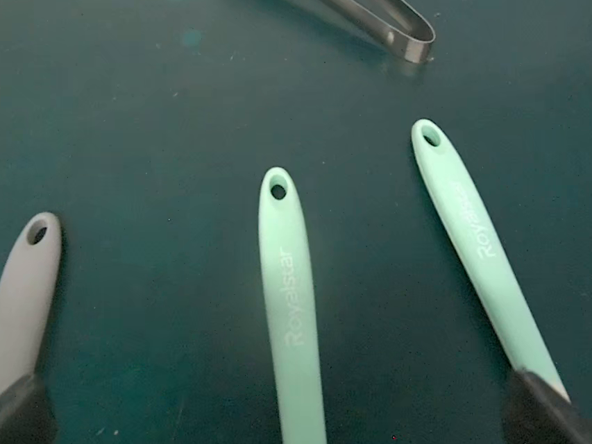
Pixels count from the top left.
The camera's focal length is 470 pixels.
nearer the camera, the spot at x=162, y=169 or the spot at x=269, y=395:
the spot at x=269, y=395
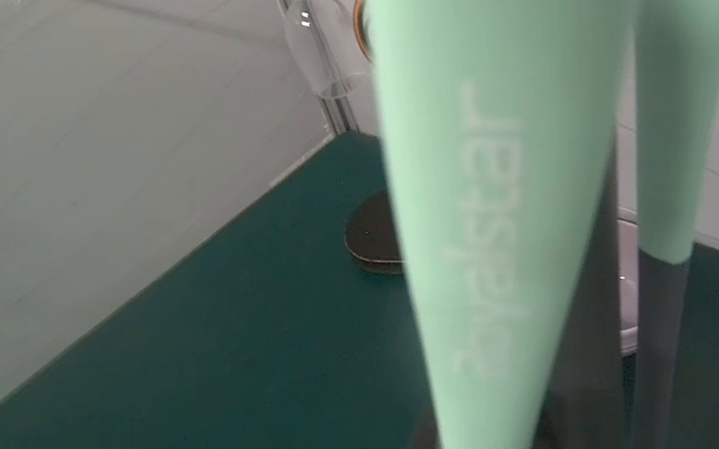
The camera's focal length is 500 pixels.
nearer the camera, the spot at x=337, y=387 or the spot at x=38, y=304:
the spot at x=337, y=387
